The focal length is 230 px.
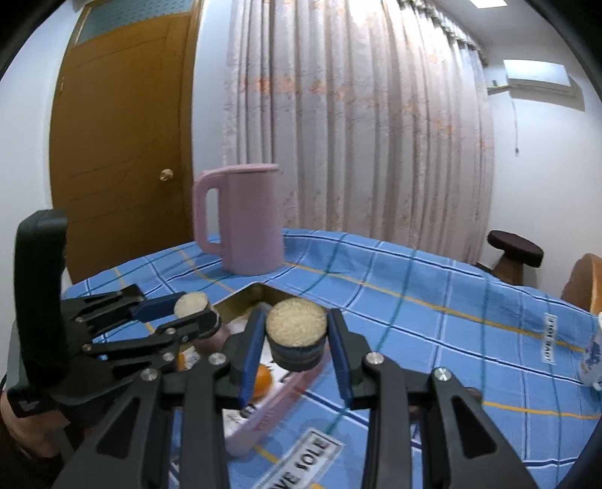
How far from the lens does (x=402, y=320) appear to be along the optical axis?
1.022 feet

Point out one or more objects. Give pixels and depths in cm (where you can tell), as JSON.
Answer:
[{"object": "similar dark-rinded slice", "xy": [297, 325], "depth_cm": 11.4}, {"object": "white patterned cup", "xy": [594, 357]}]

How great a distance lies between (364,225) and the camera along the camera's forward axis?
4.319 ft

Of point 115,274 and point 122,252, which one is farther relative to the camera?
point 122,252

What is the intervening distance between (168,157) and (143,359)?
1081 mm

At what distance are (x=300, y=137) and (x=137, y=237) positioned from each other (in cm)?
92.7

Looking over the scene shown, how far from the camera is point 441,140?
1.274 m

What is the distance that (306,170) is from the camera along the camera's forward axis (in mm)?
1088

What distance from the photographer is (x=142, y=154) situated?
813mm

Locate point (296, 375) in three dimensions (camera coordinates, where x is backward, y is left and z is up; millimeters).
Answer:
(-182, -2, -102)

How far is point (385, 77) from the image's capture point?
979mm

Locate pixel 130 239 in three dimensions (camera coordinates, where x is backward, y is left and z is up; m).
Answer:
(-0.902, 0.780, 0.085)

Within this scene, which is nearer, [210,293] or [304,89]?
[210,293]

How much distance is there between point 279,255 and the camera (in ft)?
1.599

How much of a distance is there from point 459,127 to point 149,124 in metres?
2.164

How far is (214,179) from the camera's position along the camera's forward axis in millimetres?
383

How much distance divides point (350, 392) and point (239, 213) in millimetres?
395
